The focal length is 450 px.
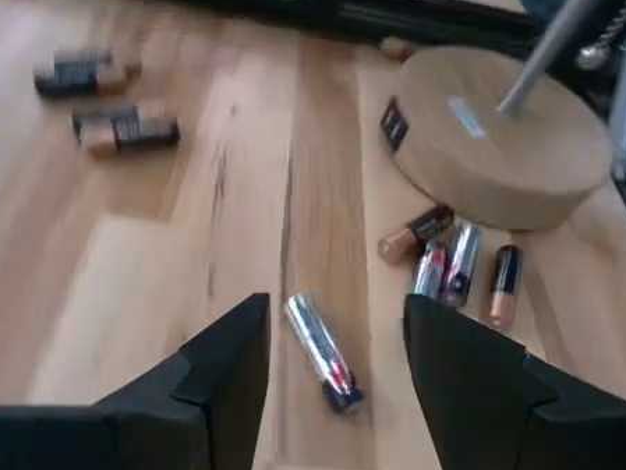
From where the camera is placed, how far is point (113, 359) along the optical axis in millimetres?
176

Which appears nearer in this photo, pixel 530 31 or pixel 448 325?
pixel 448 325

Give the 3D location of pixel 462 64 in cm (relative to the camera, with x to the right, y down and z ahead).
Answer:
(10.0, -11.5, 30.6)

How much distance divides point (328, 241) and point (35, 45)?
0.734 feet

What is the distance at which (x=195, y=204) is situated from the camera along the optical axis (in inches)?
9.05

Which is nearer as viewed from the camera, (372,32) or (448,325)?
(448,325)

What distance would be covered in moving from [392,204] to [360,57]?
146mm

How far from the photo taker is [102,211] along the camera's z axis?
21.6 centimetres

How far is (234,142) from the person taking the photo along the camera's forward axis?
0.861ft

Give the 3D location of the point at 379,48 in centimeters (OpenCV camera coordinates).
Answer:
(5.3, -14.8, 35.9)

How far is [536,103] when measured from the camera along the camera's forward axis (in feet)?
0.968

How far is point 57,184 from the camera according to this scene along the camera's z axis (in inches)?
8.63

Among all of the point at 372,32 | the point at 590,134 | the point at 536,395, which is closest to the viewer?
the point at 536,395

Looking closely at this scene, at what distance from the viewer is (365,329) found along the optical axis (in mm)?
208

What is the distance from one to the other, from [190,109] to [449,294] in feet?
0.599

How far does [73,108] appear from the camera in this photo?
252 mm

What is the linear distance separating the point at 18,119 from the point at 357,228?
0.192 m
